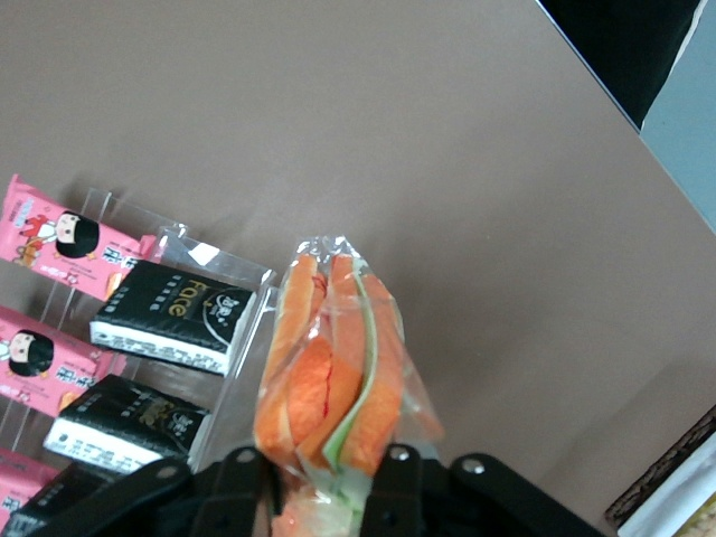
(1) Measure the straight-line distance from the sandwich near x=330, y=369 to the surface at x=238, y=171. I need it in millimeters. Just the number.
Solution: 275
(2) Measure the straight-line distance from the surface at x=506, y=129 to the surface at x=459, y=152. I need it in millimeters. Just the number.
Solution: 47
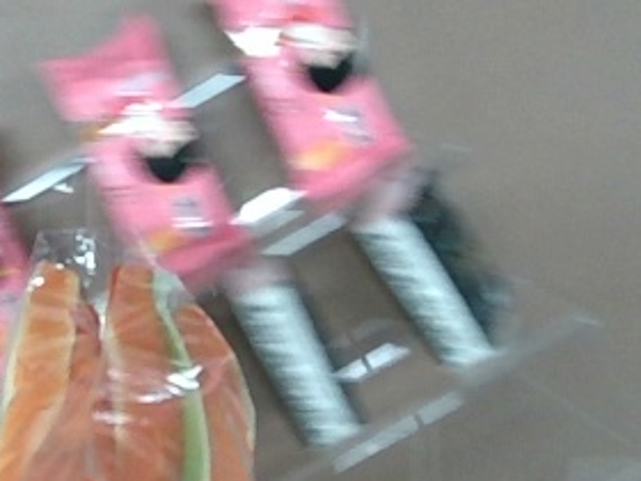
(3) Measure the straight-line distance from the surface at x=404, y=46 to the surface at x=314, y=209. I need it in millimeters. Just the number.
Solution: 106
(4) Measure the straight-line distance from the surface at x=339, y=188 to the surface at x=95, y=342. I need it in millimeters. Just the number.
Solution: 283
